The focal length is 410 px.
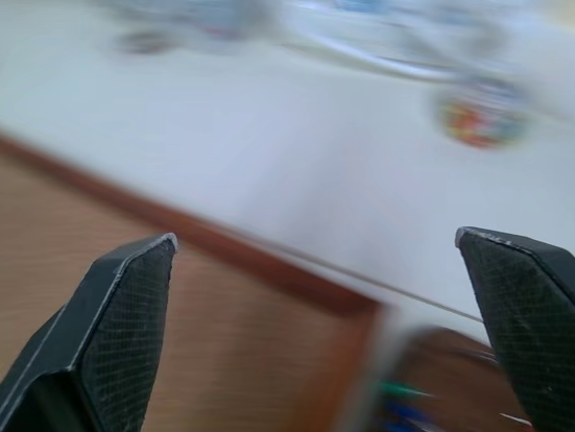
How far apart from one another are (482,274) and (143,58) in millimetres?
401

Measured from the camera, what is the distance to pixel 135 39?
1.402 ft

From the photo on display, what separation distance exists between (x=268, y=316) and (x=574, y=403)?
0.150 metres

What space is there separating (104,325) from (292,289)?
0.156 m

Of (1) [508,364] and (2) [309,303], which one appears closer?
(1) [508,364]

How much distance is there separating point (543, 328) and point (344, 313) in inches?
5.36

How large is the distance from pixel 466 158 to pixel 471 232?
0.217m

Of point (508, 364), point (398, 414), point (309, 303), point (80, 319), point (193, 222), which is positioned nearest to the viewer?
point (80, 319)

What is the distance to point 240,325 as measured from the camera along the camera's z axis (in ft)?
0.652

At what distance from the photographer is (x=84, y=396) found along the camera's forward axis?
5.6cm

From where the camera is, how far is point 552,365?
0.069m

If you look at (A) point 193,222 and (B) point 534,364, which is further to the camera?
(A) point 193,222

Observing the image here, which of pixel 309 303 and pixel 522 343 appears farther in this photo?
pixel 309 303

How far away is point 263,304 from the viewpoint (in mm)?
207

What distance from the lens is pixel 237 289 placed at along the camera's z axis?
0.697 feet

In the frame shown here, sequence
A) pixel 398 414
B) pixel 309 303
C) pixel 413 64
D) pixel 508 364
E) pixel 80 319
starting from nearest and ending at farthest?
pixel 80 319 < pixel 508 364 < pixel 398 414 < pixel 309 303 < pixel 413 64

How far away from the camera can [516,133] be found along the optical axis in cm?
31.1

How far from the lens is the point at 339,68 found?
1.235 ft

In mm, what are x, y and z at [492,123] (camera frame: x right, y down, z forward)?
(154, -70, 315)

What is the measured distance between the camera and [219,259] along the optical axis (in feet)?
0.739

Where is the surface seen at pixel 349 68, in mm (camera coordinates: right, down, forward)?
(55, -133, 374)

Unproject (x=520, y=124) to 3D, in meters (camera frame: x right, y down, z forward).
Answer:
(0.176, -0.069, 0.317)

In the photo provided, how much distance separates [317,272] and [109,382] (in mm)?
166
